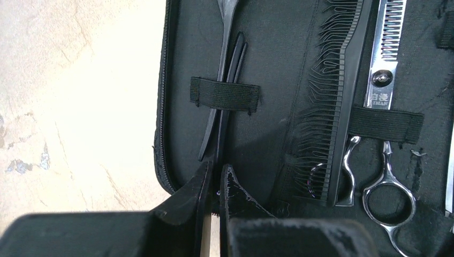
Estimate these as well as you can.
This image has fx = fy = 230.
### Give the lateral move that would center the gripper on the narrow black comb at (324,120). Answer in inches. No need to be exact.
Right 2 inches.

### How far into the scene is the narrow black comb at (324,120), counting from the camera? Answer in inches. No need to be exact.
About 5 inches.

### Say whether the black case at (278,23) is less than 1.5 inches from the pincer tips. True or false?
False.

